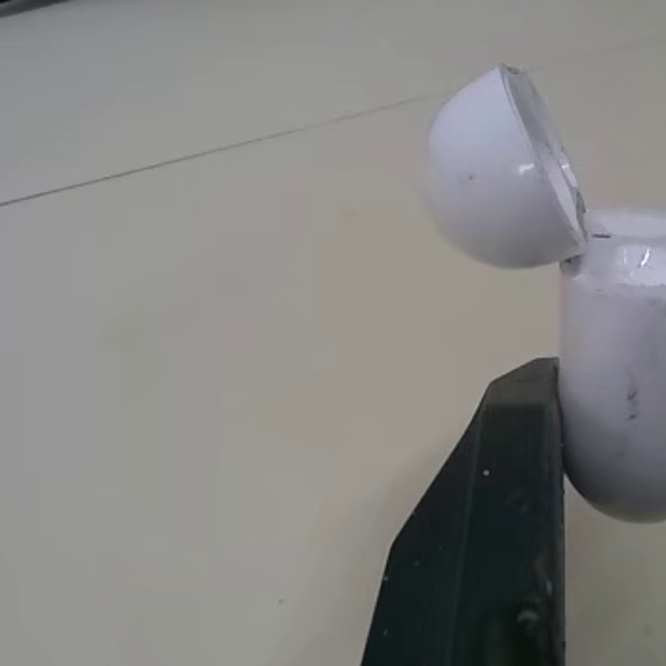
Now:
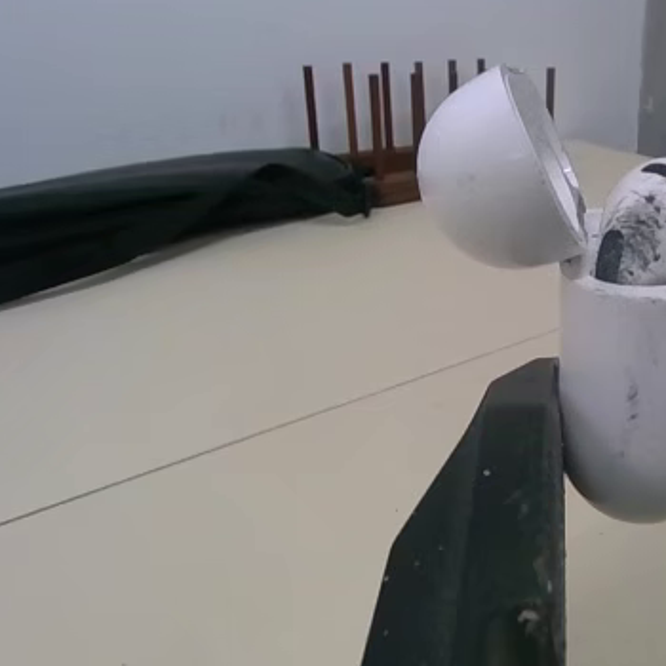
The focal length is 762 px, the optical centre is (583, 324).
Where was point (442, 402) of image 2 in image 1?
[385, 132]
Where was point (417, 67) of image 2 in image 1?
out of view
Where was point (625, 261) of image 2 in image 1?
moved
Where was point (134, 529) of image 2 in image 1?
[96, 220]
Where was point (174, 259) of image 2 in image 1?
out of view
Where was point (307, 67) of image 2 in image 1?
out of view
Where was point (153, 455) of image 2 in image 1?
[101, 164]
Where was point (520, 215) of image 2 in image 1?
moved
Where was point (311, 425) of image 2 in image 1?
[257, 145]
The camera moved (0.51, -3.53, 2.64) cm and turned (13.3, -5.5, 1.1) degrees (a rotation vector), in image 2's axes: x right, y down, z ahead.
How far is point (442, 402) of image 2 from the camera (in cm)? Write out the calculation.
Match in image 1: (385, 132)
Lens distortion: small
With the camera's turn undone = (385, 132) rotated by (-13.3, 5.5, -1.1) degrees = (465, 318)
Disparity in y = 318 − 402 = -84 px
Pixels from centre = 318 − 324 = -6 px
Depth = (focal length × move down − pixels from centre × move ahead) / disparity = (762 × (-3.53) − (-6) × 2.64) / (-84) = (-2689.86 − (-15.84)) / (-84) = -2674.02 / (-84) = 31.8 cm
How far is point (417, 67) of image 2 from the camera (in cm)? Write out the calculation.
Match in image 1: out of view, so can't triangulate
Depth ≈ 70.5 cm
